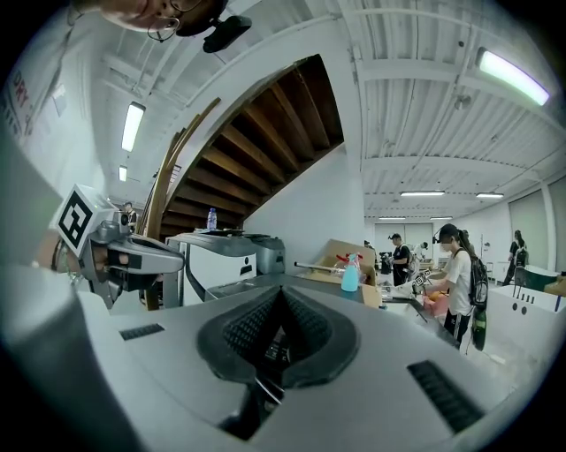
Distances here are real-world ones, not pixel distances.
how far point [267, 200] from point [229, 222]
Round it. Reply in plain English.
Measured in 3D, the distance from point [267, 200] to point [229, 222] is 75 cm.
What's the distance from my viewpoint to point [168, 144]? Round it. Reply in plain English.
Seen from the camera, point [168, 144] lies at a depth of 133 cm.
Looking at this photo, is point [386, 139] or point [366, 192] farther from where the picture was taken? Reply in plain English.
For point [386, 139] versus point [366, 192], the deeper object is point [366, 192].
